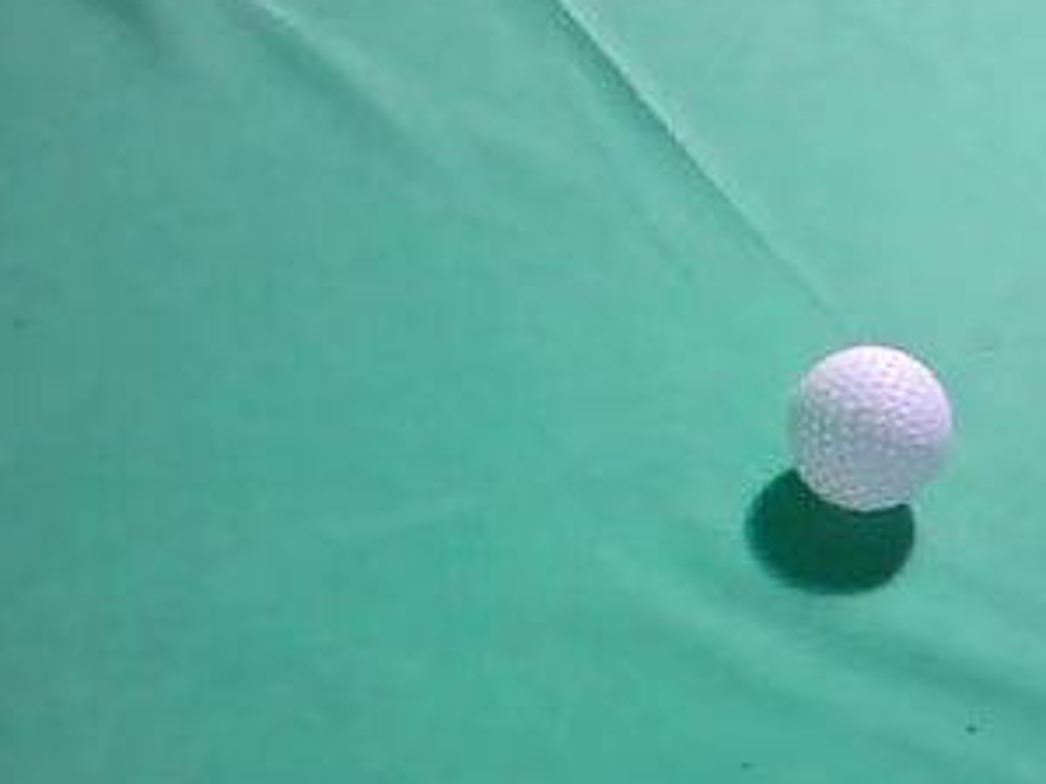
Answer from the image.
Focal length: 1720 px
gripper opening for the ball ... 3.8 cm.
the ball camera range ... 40.6 cm.
